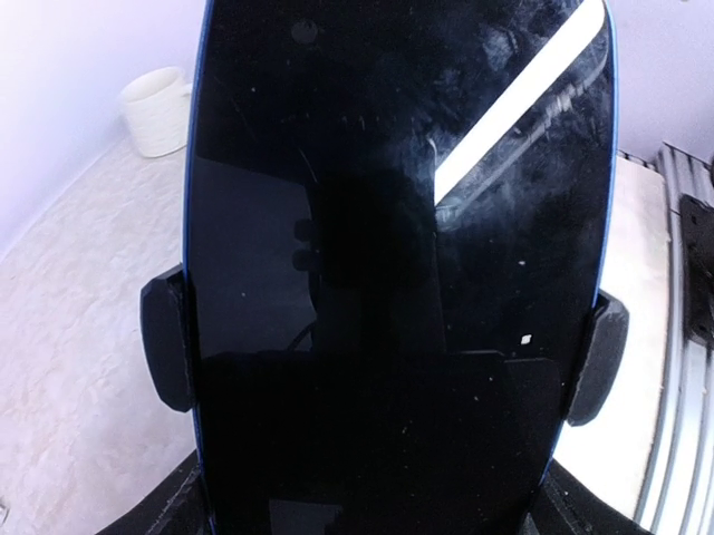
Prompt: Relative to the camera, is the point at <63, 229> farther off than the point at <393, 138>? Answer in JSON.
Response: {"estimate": true}

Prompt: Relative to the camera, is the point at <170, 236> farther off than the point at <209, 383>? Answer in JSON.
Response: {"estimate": true}

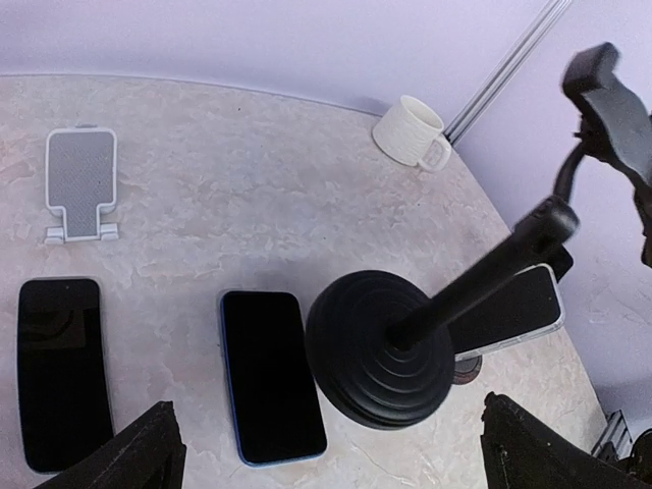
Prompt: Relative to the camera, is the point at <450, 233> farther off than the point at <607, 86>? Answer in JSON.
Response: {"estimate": true}

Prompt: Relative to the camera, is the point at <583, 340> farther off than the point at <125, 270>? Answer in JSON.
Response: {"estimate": true}

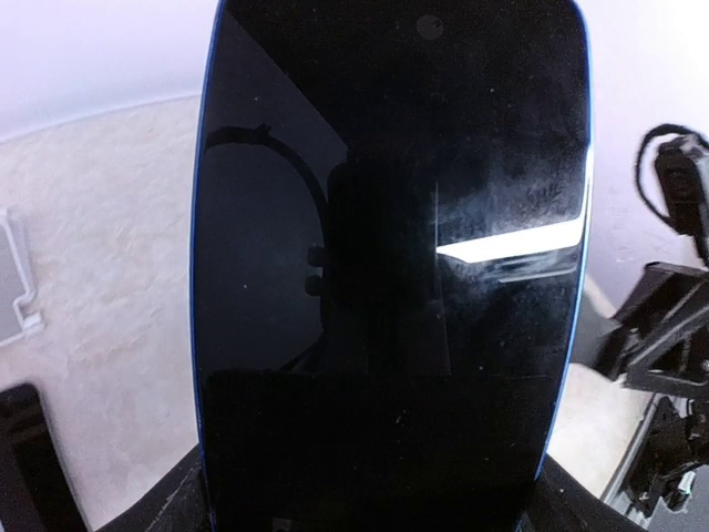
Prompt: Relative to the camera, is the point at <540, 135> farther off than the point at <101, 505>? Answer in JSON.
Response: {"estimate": false}

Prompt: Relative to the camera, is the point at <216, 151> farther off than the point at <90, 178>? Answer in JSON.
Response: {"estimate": false}

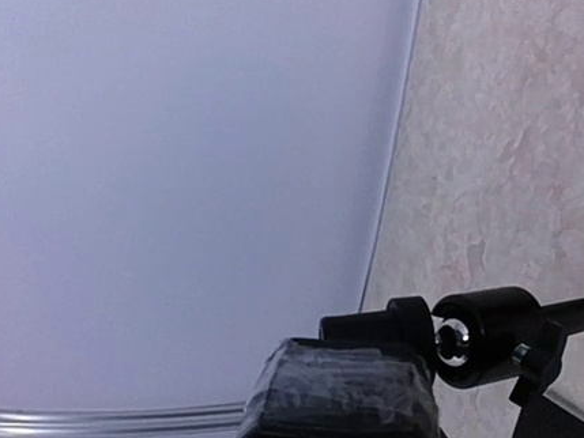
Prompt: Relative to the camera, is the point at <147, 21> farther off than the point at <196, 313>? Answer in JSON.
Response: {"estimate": false}

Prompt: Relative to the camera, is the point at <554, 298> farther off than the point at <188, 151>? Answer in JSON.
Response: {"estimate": false}

